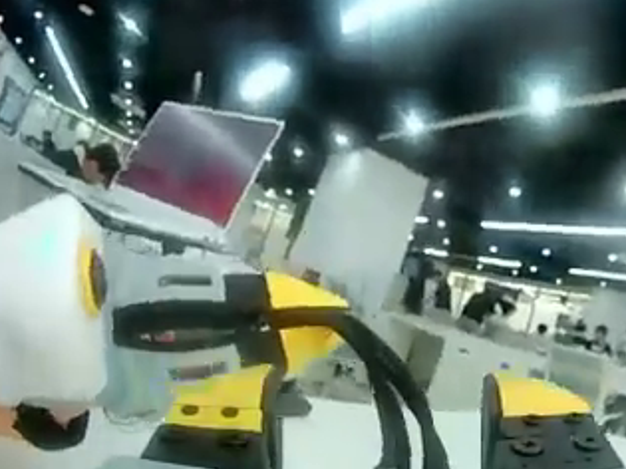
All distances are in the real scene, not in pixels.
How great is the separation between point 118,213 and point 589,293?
5393 mm

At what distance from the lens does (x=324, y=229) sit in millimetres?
4808

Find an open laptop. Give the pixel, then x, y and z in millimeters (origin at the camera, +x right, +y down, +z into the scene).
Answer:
[191,167], at (-238, -121, 787)

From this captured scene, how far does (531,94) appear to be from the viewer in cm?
305.3

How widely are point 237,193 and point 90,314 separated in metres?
0.606

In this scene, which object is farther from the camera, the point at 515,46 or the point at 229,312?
the point at 515,46

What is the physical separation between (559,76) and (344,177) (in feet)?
9.102

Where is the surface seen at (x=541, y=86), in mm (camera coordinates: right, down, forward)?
(1838, -1184, 2889)

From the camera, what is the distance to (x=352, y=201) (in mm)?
4849

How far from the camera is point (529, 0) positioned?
2.158 meters

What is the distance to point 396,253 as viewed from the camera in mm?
4567

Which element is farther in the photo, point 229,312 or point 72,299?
point 229,312

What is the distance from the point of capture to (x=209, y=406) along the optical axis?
9.2cm

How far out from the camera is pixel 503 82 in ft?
10.210

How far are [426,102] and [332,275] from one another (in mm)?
2093

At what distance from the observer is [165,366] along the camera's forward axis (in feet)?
0.570

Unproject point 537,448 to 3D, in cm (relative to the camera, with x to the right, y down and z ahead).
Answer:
(3.7, 4.0, 6.0)

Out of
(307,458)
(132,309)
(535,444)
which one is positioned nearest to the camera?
(535,444)
